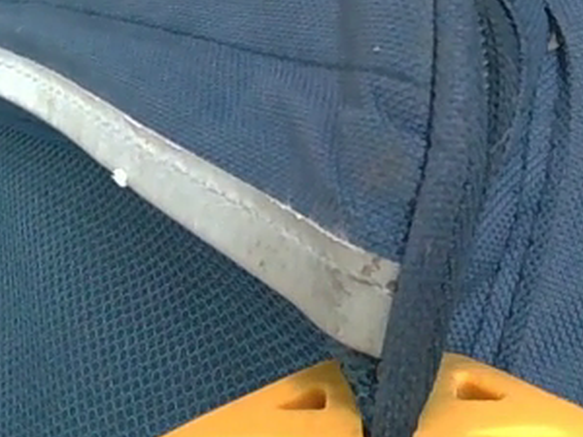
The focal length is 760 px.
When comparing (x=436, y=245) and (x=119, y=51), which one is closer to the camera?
(x=436, y=245)

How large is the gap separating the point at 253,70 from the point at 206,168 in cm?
1.6

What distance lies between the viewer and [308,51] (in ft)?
0.34

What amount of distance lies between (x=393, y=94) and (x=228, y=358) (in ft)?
0.20

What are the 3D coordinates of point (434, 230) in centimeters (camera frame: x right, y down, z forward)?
(1.5, 0.1, 7.8)

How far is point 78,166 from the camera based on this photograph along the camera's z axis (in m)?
0.17

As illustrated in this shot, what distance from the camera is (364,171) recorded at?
88 millimetres

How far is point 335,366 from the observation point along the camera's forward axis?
89 millimetres

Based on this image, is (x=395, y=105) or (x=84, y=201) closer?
(x=395, y=105)

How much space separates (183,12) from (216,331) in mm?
53

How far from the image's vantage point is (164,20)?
0.13 meters

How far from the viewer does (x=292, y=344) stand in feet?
0.41

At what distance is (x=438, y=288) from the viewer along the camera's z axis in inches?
3.06

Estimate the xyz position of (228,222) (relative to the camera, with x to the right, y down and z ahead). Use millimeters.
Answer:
(-8, 0, 97)

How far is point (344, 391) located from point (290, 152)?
30mm

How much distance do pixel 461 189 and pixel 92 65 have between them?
75 millimetres

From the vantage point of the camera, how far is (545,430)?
7.2 centimetres

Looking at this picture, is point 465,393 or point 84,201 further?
point 84,201

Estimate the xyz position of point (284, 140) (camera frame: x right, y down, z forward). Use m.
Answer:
(-0.001, -0.010, 0.097)

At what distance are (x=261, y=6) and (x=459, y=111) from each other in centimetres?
4.3

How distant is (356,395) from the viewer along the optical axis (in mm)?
82
